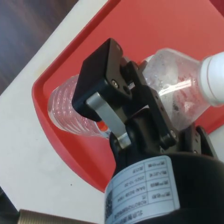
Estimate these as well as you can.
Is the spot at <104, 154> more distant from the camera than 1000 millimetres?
nope
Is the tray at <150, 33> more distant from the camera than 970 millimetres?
nope
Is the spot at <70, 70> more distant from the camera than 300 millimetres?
yep
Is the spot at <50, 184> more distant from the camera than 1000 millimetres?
nope
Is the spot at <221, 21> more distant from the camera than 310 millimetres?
yep
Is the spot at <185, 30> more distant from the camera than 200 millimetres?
yep
